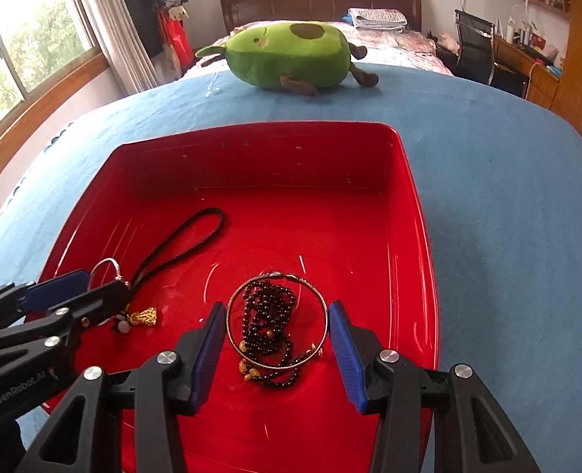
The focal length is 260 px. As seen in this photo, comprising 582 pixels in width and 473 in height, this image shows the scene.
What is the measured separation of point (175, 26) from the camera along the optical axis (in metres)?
1.40

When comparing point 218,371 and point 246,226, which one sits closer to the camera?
point 218,371

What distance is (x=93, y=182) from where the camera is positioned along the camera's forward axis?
18.0 cm

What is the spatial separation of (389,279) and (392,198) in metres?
0.06

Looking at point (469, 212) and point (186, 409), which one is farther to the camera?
point (469, 212)

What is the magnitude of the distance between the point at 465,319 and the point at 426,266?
0.09 metres

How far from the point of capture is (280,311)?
6.27 inches

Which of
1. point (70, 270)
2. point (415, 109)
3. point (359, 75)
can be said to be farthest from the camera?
point (359, 75)

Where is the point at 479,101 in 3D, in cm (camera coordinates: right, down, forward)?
(32.2, -22.7, 30.9)

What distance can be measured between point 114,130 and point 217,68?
1298 millimetres

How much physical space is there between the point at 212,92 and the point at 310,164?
299mm

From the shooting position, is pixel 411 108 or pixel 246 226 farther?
pixel 411 108

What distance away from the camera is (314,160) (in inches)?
7.84

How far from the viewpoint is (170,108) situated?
1.239 ft

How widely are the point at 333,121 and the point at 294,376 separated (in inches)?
6.73

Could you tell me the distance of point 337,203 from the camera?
217mm

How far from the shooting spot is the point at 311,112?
30.1 cm

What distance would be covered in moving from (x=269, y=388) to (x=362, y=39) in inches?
82.12

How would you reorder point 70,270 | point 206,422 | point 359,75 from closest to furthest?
point 206,422 → point 70,270 → point 359,75

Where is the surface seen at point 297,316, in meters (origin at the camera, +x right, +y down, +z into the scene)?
(0.005, 0.053, 0.167)

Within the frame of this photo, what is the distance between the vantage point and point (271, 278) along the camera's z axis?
0.18 meters

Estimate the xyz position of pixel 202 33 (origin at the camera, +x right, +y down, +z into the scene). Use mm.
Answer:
(-806, -1938, 1811)

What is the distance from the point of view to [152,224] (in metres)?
0.23
